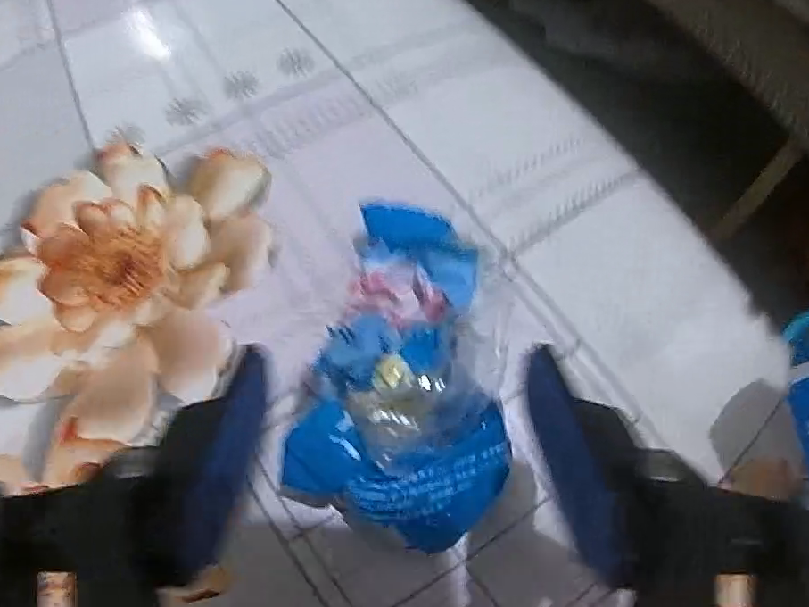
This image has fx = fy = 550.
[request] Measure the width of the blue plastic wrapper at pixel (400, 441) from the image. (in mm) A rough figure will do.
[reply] Roughly 42 mm
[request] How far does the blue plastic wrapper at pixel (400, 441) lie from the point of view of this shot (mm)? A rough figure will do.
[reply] Roughly 107 mm
